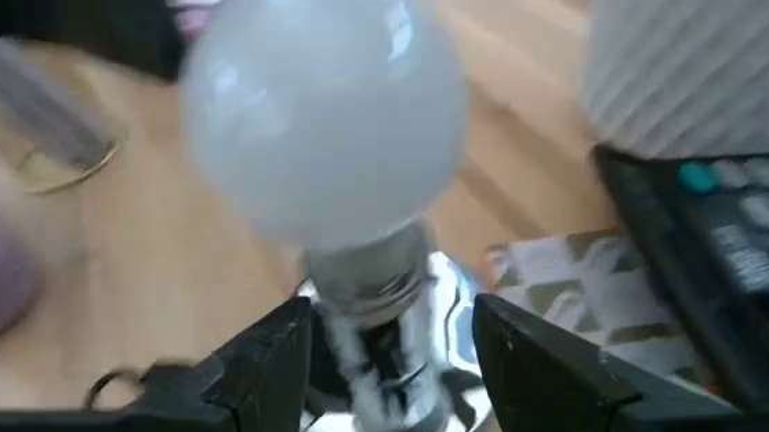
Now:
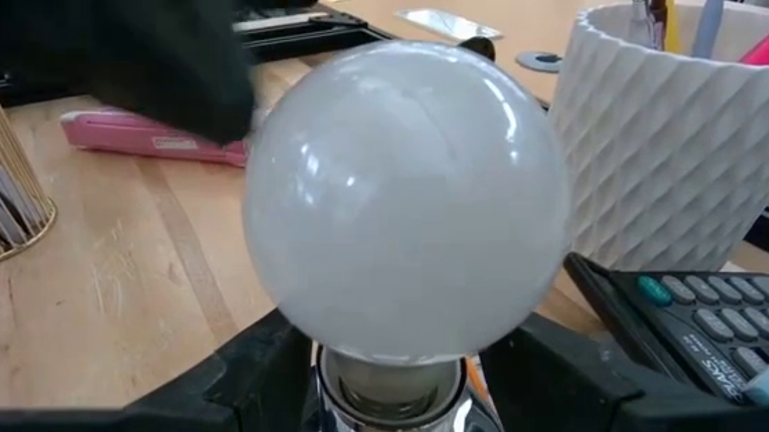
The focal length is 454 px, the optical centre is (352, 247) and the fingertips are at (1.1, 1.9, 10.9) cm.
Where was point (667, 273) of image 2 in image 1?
[722, 158]
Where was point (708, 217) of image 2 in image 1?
out of view
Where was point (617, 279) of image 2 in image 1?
[652, 169]
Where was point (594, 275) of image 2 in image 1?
[623, 168]
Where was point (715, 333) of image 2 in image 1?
[758, 223]
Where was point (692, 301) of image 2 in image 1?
[742, 188]
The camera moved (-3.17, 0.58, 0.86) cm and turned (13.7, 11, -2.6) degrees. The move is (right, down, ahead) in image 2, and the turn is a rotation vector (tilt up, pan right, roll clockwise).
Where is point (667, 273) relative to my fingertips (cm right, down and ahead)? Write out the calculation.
In image 1: (722, 158)
Lens distortion: small
With the camera's turn undone = (722, 158) rotated by (-13.7, -11, 2.6) degrees = (593, 285)
Shift in x = 593 - 667 = -74 px
Pixels from centre = 593 - 352 = 241 px
Depth = (focal length * move right - pixels from centre * move ahead) / shift = (454 * (-3.17) - 241 * 0.86) / (-74) = (-1439.18 - 207.26) / (-74) = -1646.44 / (-74) = 22.2 cm
Right of the camera ~ 15.6 cm
Down from the camera ~ 1.3 cm
From the fingertips = (right, down, depth) - fingertips = (15.6, 1.3, 22.2) - (1.1, 1.9, 10.9) = (14.5, -0.6, 11.3) cm
Between the fingers? no
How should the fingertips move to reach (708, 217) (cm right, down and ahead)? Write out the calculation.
In image 1: out of view, so can't triangulate
Depth ~ 21.1 cm
Right of the camera ~ 16.8 cm
Down from the camera ~ -1.4 cm
From the fingertips = (right, down, depth) - fingertips = (16.8, -1.4, 21.1) - (1.1, 1.9, 10.9) = (15.7, -3.3, 10.2) cm
Between the fingers? no
